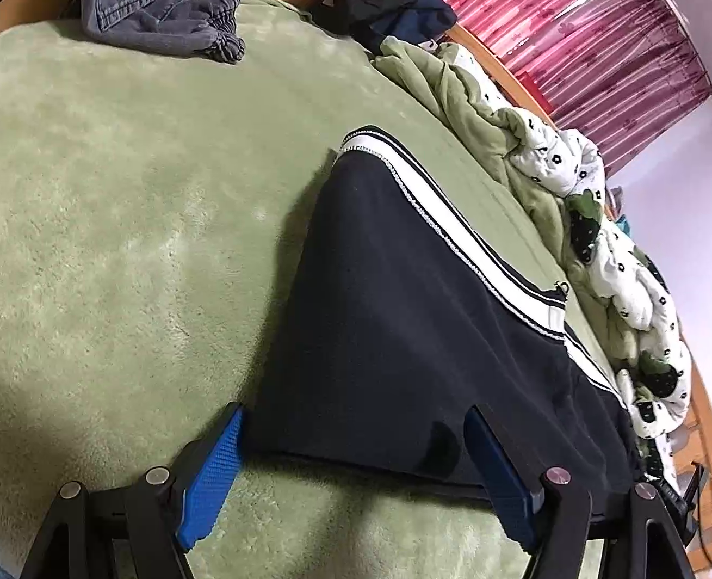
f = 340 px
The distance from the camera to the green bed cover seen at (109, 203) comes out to 105 mm.
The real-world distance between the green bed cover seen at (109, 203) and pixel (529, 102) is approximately 1174 mm.
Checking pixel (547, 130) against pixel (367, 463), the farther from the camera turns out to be pixel (547, 130).
